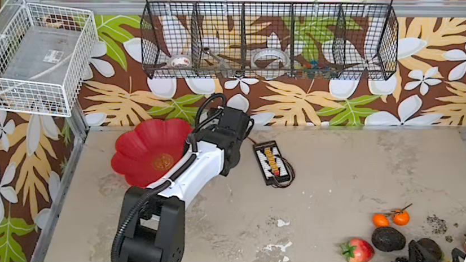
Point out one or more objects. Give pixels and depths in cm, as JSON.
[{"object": "red apple with leaf", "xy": [356, 251], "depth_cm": 93.0}, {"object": "dark avocado", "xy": [387, 239], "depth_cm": 94.3}, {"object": "black wire basket", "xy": [303, 34], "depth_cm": 98.5}, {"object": "orange tangerines on twig", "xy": [400, 217], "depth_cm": 101.1}, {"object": "dark purple mangosteen", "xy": [430, 247], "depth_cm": 93.4}]
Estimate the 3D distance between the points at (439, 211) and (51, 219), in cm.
100.3
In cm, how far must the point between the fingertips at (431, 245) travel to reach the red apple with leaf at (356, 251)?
18.7
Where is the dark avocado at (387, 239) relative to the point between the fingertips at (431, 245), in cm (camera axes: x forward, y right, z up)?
16.1, -3.4, -1.4
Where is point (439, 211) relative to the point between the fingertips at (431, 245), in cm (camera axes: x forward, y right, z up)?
27.4, 13.4, 3.8
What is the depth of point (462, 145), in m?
1.207
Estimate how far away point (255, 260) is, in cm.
96.2
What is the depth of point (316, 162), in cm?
115.0
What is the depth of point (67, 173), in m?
1.179
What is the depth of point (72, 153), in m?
1.220
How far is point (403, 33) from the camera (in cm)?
101.5
